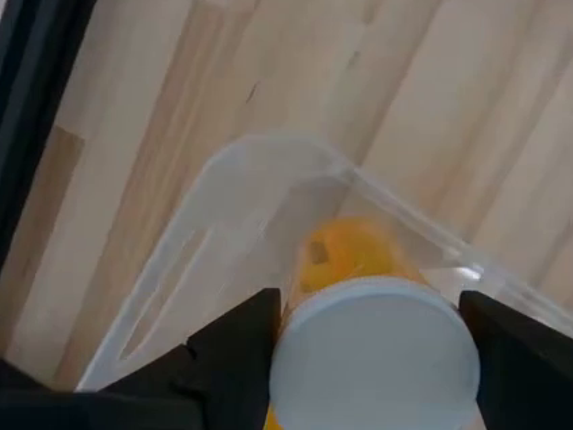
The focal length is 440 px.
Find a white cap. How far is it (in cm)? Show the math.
Location: (376, 377)
Endpoints: (272, 372), (479, 372)
Size in the image = 479 − 272 = 207 px
True size ≈ 4.4 cm
Depth = focal length × true size / size in the image = 440 × 4.4 / 207 = 9.4 cm
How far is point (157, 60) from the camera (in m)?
0.173
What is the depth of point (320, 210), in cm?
18.3
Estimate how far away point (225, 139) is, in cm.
17.8
